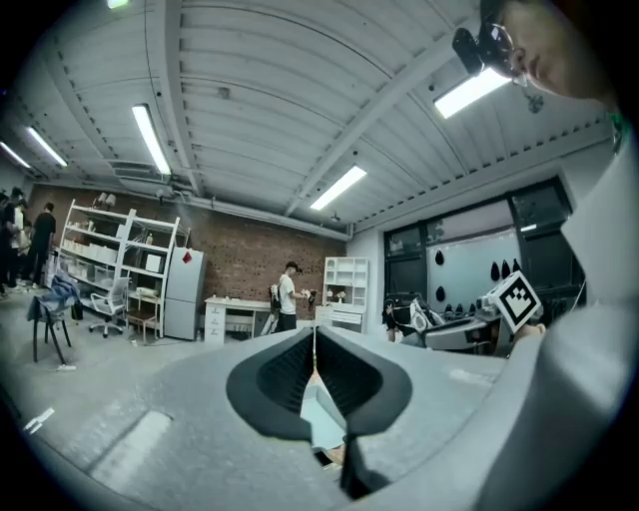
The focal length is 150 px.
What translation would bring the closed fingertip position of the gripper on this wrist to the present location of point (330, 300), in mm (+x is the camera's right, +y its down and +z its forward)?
(331, 1118, 3484)

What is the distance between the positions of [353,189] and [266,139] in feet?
5.414

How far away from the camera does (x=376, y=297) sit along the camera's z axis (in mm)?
3119

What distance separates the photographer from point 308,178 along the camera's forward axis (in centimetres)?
228.5

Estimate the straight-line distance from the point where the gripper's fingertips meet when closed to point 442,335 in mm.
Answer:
202

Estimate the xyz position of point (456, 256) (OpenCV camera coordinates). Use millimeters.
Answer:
(2432, 66, 2082)

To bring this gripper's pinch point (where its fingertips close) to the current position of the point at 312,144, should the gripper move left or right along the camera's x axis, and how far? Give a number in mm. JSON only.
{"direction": "left", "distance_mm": 73}

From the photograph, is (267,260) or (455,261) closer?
(455,261)

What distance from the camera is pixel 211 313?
84.40 inches

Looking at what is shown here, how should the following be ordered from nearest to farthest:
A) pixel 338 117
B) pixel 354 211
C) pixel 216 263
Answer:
pixel 338 117
pixel 216 263
pixel 354 211

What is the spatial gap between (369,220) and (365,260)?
3.414ft

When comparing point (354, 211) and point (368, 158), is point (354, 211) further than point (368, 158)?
Yes

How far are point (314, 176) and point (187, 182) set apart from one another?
2602 mm

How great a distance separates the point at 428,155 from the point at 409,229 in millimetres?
1741

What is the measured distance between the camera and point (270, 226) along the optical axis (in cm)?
340.8

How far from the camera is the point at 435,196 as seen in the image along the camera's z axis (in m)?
2.148

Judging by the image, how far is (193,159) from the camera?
177.1cm

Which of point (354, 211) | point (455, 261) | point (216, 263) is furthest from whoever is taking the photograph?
point (354, 211)

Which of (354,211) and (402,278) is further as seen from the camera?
(354,211)

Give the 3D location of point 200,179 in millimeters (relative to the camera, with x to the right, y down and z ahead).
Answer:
(-2248, -1429, 2309)

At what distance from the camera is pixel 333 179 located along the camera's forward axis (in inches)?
92.30

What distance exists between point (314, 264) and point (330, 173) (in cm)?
223.2

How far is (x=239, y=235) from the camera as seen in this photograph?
305.9 cm

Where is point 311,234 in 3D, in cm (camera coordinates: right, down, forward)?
(-15.9, -49.8, 388.3)

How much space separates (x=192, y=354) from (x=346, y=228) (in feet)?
13.986

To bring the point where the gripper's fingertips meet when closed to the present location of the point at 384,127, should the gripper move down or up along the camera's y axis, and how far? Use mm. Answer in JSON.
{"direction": "up", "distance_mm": 1477}

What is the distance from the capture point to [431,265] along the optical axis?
2.480 m
